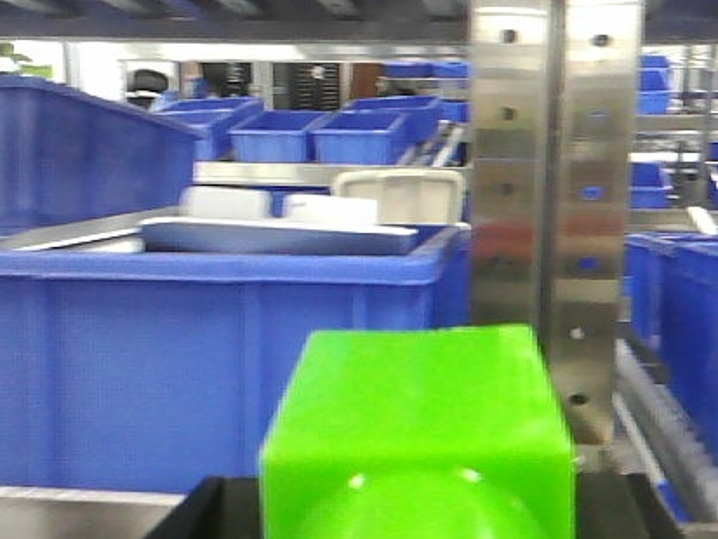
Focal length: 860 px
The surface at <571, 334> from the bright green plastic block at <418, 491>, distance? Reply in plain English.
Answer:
Roughly 0.500m.
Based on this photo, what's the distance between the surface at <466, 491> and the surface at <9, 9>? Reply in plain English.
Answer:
It's about 1.388m.
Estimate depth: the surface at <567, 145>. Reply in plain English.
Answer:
0.552m, roughly.
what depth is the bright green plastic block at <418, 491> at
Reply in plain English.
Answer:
Around 0.083m.
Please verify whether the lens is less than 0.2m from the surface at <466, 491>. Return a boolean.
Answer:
True
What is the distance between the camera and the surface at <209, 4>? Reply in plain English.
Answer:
The surface at <209, 4> sits about 1.212m away.
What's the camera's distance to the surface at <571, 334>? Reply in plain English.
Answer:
I'd say 0.564m.
